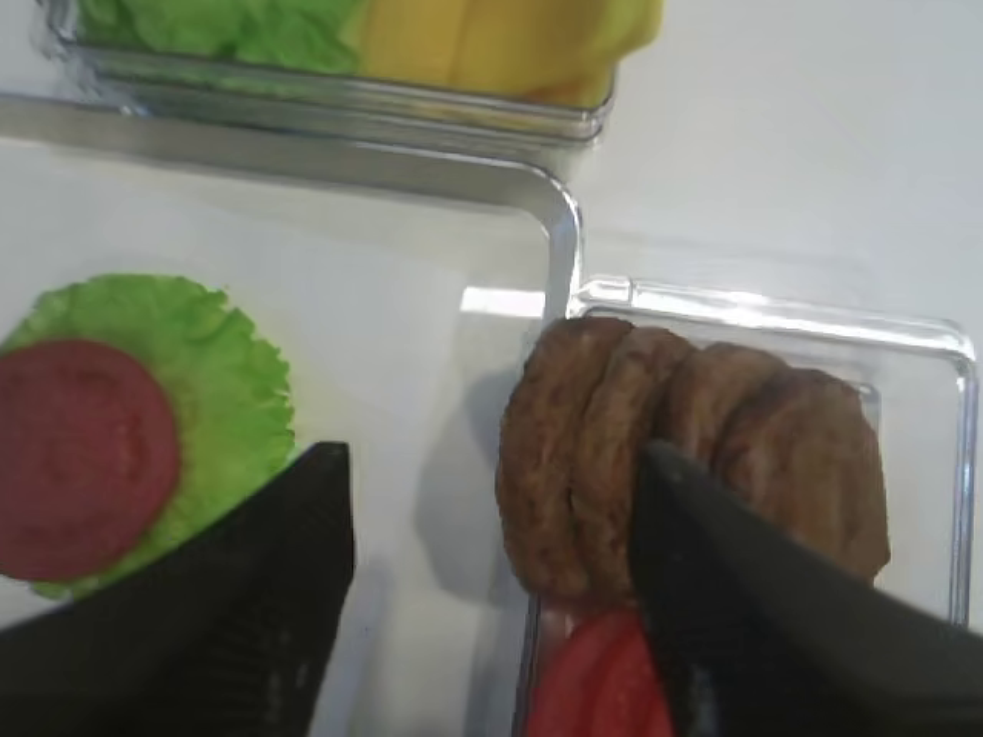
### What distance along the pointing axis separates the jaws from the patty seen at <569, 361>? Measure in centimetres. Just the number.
9.7

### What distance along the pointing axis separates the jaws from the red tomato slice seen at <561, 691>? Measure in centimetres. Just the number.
6.9

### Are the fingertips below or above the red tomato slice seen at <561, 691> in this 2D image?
above

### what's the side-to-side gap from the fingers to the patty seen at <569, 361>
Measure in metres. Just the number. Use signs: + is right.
0.023

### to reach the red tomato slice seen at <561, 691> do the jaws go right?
yes

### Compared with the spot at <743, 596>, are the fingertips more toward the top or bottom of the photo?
top

